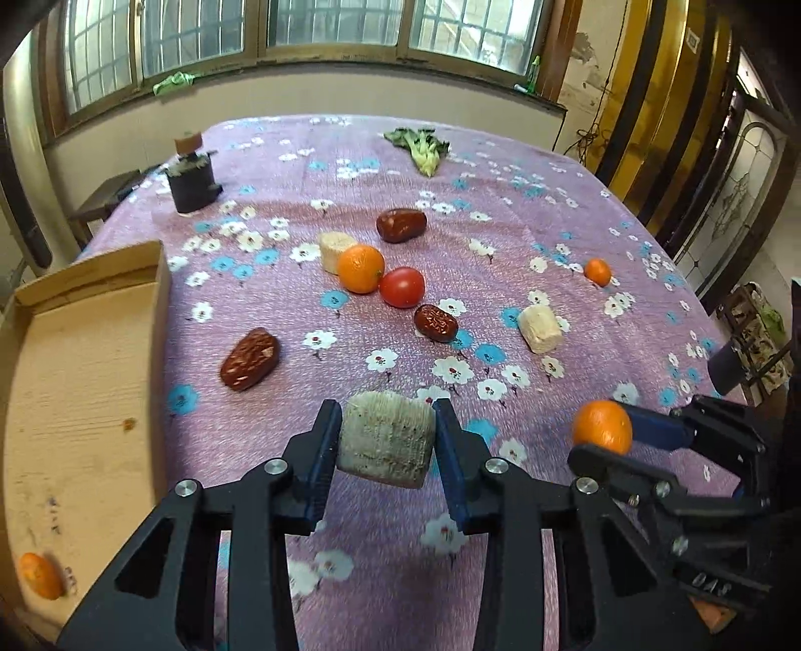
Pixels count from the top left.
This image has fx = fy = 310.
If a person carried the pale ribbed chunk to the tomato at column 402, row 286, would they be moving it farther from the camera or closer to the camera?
Farther
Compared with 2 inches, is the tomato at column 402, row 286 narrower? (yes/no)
Yes
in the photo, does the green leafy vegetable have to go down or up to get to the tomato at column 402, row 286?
Down
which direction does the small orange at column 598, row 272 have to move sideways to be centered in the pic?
Left
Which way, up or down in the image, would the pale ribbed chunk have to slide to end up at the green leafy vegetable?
Up
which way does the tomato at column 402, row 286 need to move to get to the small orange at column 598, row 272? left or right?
Right
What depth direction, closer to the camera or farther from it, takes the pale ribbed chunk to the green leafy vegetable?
Farther
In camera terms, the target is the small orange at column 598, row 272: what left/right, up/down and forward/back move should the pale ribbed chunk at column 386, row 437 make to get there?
Right: 9.1 inches, then up: 3.8 inches, then forward: 6.9 inches
